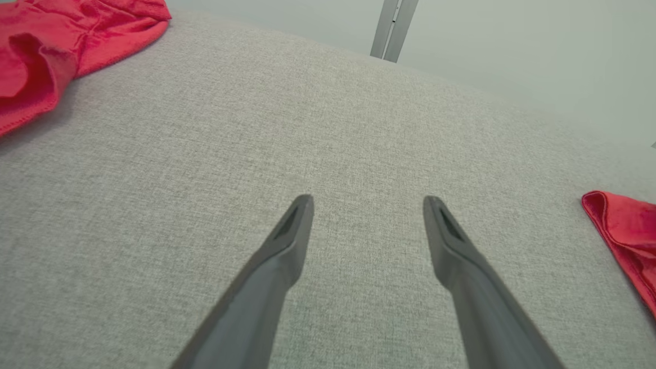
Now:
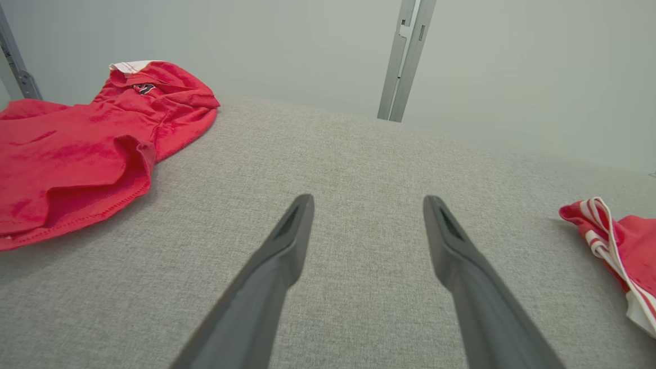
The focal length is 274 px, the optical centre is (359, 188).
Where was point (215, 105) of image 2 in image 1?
[164, 16]
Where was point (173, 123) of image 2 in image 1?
[107, 32]
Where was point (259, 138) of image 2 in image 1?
[214, 59]
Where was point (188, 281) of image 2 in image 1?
[92, 221]
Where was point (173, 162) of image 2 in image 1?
[100, 78]
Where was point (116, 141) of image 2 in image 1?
[15, 42]
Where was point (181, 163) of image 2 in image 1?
[109, 80]
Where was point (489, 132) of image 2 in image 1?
[489, 88]
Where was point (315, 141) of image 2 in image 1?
[284, 68]
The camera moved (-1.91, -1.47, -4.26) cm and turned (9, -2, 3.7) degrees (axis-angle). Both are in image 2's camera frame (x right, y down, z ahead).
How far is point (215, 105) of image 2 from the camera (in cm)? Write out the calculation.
In image 1: (164, 16)
Lens distortion: too large to triangulate
Estimated depth ≈ 36.5 cm
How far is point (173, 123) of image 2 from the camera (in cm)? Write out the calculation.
In image 1: (107, 32)
Lens distortion: too large to triangulate
Estimated depth ≈ 31.1 cm
